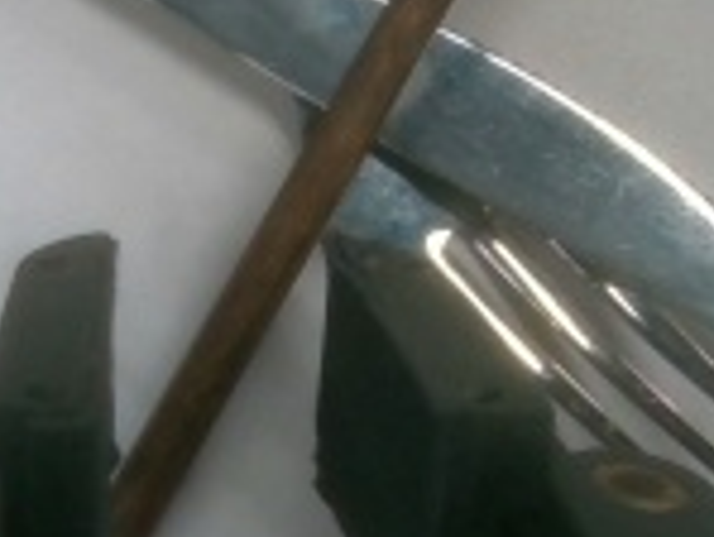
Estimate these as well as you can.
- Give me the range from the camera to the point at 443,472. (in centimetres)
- It's 7.4 cm away.
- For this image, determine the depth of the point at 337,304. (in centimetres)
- About 9.5 cm.
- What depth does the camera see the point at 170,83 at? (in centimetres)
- About 12.5 cm from the camera.
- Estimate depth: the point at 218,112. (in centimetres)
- It's about 12.6 cm away.
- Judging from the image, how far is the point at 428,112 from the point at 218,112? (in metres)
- Around 0.025 m.
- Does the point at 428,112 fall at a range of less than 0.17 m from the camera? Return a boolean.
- true
